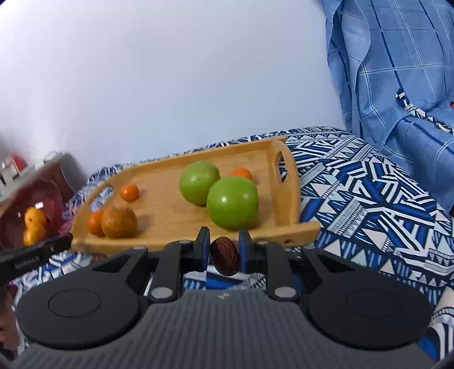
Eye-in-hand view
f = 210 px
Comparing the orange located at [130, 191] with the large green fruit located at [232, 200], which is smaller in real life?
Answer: The orange
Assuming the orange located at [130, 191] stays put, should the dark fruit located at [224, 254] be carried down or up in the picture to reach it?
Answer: Up
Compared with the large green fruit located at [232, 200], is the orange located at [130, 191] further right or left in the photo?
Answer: Left
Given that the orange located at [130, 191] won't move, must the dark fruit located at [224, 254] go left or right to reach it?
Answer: Left
